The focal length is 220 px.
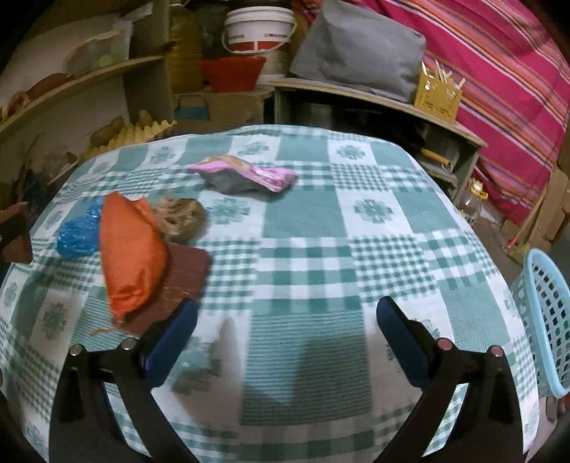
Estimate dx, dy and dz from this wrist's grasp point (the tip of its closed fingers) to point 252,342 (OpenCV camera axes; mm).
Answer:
(-23, 35, 2)

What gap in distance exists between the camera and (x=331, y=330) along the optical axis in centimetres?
13.8

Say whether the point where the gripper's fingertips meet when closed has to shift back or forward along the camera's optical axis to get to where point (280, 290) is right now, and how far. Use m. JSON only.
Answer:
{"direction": "forward", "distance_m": 0.031}

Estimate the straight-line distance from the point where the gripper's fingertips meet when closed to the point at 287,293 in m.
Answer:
0.031

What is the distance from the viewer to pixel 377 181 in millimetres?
282

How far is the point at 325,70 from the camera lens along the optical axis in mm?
666

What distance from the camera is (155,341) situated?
6.5cm

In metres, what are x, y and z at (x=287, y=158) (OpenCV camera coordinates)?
(0.003, -0.112, 0.313)

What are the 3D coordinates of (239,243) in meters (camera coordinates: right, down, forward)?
(-0.041, 0.008, 0.191)

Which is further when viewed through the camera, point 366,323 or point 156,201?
point 156,201

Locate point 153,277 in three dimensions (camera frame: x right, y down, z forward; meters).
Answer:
(-0.096, 0.032, 0.135)

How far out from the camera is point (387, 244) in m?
0.198

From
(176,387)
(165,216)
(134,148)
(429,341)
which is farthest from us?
(134,148)

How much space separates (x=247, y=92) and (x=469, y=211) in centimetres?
111.6

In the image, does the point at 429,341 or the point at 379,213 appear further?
the point at 379,213

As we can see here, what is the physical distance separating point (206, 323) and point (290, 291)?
0.217 ft

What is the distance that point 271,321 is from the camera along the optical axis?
14.3 cm

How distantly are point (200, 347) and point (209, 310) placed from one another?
29mm

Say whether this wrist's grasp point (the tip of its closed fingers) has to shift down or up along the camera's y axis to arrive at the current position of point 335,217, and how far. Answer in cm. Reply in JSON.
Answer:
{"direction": "up", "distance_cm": 5.3}

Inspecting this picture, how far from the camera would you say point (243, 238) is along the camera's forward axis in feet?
0.642

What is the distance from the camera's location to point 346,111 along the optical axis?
768 mm

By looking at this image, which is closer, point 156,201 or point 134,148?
point 156,201

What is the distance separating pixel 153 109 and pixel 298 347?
873mm

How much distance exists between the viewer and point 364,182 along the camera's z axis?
10.87 inches

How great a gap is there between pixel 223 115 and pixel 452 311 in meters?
0.726

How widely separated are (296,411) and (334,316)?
0.237ft

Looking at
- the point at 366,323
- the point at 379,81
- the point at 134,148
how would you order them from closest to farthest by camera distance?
the point at 366,323 → the point at 134,148 → the point at 379,81
